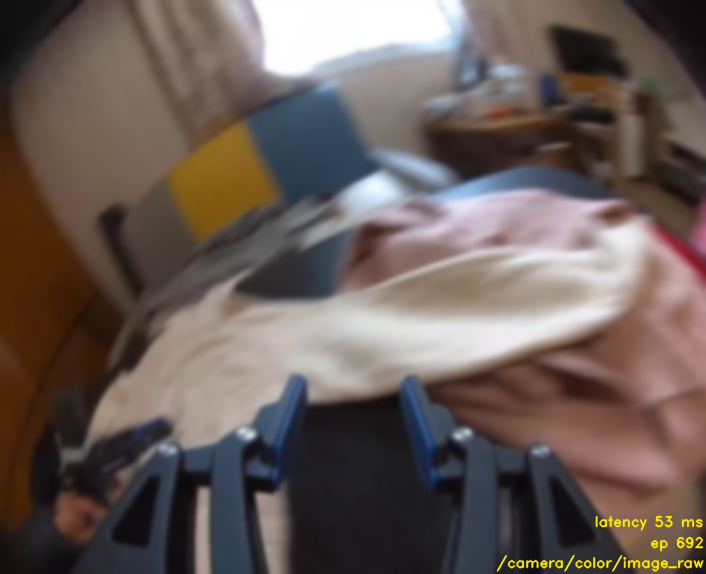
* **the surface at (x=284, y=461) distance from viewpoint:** 2.9 in
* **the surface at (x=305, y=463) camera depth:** 7.9 in
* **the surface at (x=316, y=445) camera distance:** 8.4 in
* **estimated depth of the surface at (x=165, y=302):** 32.8 in
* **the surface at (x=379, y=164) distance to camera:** 35.7 in
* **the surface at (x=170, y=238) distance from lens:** 35.6 in
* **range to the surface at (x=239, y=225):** 33.0 in
